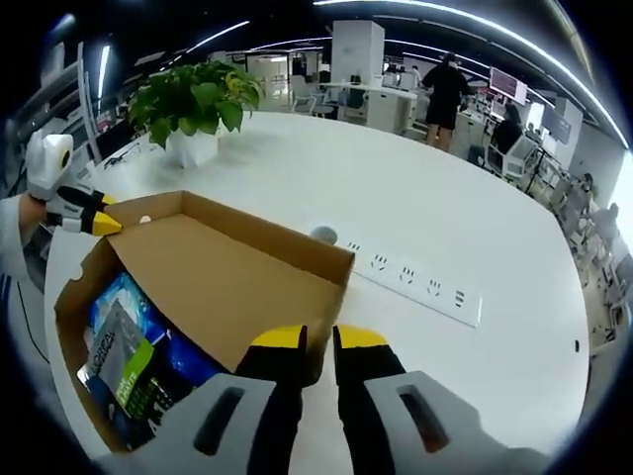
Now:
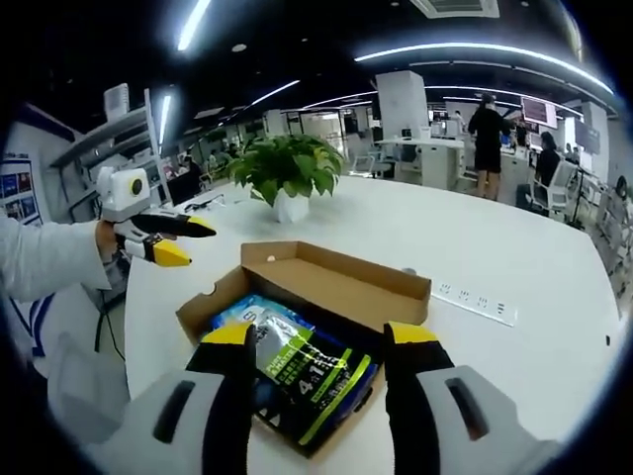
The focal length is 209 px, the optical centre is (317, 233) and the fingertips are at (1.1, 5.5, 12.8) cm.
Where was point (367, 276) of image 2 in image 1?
[272, 246]
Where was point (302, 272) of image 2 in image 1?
[183, 236]
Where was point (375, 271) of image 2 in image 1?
[283, 240]
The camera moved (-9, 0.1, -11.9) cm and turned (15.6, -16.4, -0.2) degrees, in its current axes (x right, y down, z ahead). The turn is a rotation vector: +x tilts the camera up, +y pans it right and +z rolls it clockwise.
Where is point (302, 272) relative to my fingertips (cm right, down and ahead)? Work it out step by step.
Same point in image 1: (183, 236)
Lens distortion: too large to triangulate
Estimated depth ≈ 37.9 cm
Right of the camera ≈ -2.9 cm
Down from the camera ≈ 7.1 cm
From the fingertips = (right, down, depth) - fingertips = (-2.9, 7.1, 37.9) - (1.1, 5.5, 12.8) = (-4.0, 1.6, 25.1) cm
Between the fingers? no
